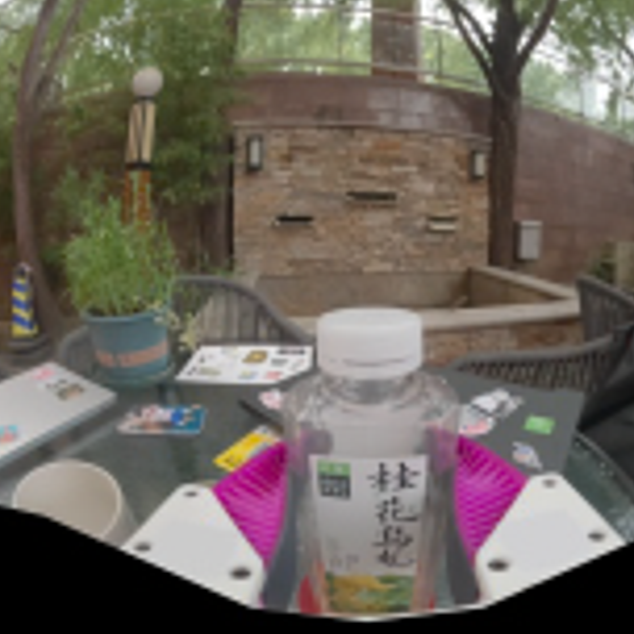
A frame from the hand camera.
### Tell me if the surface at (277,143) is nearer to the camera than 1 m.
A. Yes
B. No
B. No

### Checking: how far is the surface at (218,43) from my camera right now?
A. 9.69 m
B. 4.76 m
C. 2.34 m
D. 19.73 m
C. 2.34 m

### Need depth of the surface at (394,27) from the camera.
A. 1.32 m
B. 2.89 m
B. 2.89 m

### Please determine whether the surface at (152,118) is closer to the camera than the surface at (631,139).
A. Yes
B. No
A. Yes

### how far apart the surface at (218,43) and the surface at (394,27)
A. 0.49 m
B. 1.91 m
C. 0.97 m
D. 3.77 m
B. 1.91 m

